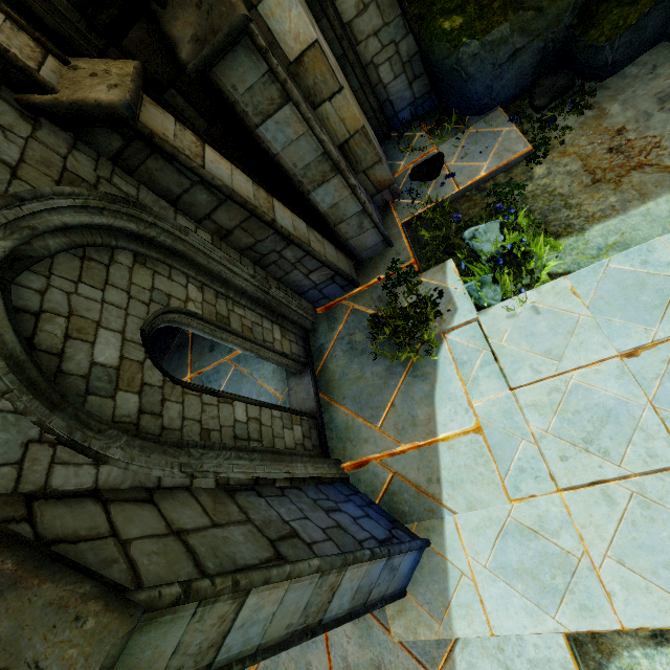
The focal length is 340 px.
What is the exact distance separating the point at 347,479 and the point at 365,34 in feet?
22.8

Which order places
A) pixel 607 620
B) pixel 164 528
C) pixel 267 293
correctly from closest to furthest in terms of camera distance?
pixel 164 528 → pixel 607 620 → pixel 267 293

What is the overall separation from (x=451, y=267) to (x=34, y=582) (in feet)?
17.1

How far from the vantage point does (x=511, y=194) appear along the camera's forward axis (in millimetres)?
5133

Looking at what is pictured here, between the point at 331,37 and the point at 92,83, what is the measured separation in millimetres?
3920

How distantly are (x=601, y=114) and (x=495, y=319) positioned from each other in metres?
3.53

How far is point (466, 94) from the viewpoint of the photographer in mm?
5648

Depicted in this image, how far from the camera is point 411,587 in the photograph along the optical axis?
398 cm

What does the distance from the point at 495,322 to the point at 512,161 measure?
2.78 meters

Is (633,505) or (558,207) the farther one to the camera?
(558,207)

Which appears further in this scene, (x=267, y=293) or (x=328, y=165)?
(x=267, y=293)

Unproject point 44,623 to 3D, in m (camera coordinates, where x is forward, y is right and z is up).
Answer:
(1.33, -1.16, -1.15)

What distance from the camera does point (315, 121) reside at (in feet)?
14.4

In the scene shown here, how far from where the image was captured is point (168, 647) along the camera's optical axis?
69.4 inches

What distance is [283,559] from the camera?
2.41 meters

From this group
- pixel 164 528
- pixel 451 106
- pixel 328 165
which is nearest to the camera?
pixel 164 528

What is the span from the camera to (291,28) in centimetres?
385

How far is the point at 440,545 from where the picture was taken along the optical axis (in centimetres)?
398

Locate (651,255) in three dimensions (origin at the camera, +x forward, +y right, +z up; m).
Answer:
(3.88, 3.67, 0.92)

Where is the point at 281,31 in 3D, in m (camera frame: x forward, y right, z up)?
(3.85, -0.62, 3.49)

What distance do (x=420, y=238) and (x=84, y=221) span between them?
187 inches

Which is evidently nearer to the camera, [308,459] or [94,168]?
[94,168]

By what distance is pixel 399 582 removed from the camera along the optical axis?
3.79 metres
